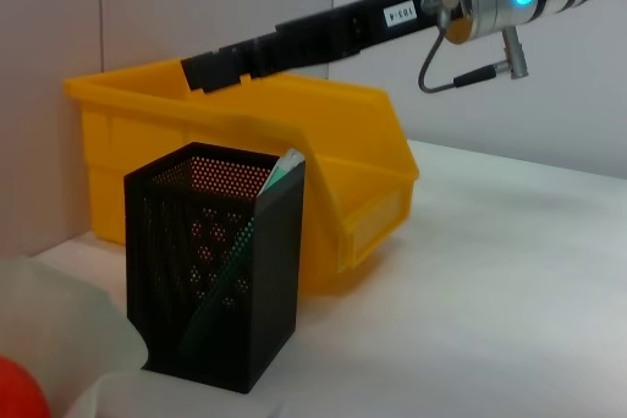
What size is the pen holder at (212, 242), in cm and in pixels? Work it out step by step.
Physical span ≈ 13.2 cm
Edges: (203, 383), (216, 147)
Span in pixels = √((216 - 203)² + (383 - 147)²) = 236 px
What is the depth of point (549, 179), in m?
0.794
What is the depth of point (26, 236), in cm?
51.6
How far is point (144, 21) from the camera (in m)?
0.587
